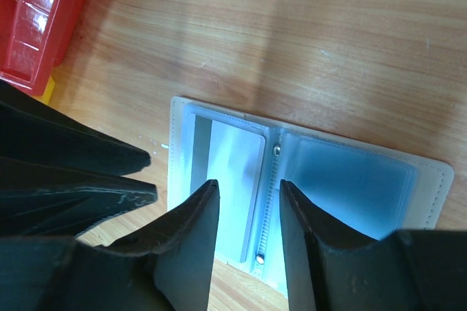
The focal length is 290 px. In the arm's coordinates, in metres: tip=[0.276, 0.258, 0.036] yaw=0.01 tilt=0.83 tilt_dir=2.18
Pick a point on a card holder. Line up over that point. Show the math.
Card holder: at (240, 149)
Going straight down, the gripper lands at: (254, 178)
Error right in the image ≈ -0.010 m
Error up in the image ≈ 0.016 m
Image right, in the arm's axes = (cos(yaw), sin(yaw)) = (cos(0.01), sin(0.01)) = (1.000, 0.010)
Image up, in the arm's axes = (-sin(yaw), cos(yaw)) = (-0.010, 1.000)
Move = error right × image right + error up × image up = -0.010 × (1.000, 0.010) + 0.016 × (-0.010, 1.000) = (-0.010, 0.016) m
Target = tip + move = (0.276, 0.258) + (-0.010, 0.016) = (0.266, 0.274) m
Length of the move = √((-0.010)² + 0.016²) = 0.019 m
Lined up to begin with (within 0.02 m)? 0.019 < 0.02, so yes
